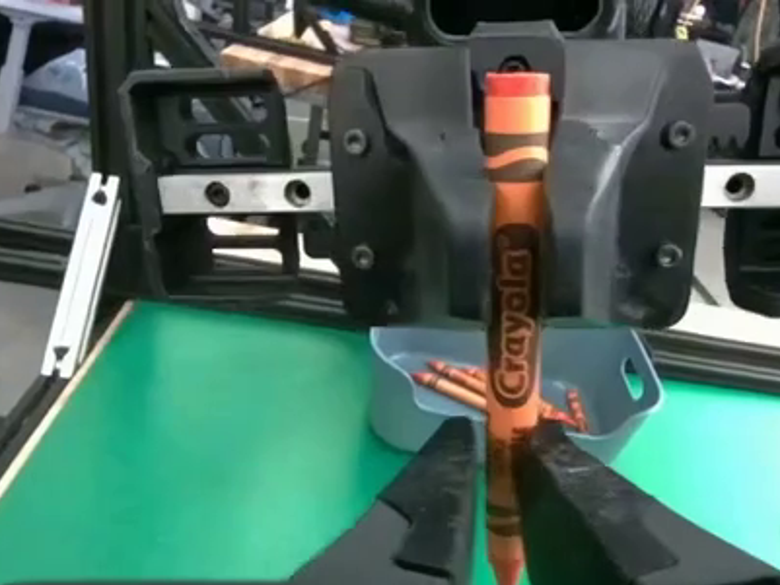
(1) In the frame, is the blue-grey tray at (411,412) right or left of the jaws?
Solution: Left
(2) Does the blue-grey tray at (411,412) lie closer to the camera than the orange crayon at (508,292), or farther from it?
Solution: Farther
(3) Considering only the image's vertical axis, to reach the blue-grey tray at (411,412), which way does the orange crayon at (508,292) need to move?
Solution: Down
